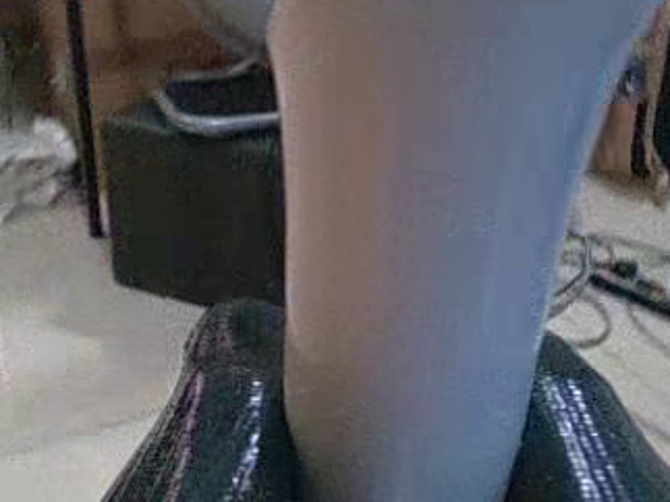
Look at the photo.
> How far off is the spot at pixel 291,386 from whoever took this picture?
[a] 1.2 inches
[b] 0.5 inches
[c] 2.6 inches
c
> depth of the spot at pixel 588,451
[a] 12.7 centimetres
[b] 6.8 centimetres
b
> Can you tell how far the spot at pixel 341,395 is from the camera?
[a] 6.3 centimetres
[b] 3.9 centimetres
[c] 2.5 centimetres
a
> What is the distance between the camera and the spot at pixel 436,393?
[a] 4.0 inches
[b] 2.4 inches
b
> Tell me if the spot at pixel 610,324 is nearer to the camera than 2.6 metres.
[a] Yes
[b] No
a
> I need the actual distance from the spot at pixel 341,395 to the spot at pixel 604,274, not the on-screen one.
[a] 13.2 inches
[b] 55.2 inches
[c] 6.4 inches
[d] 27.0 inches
b
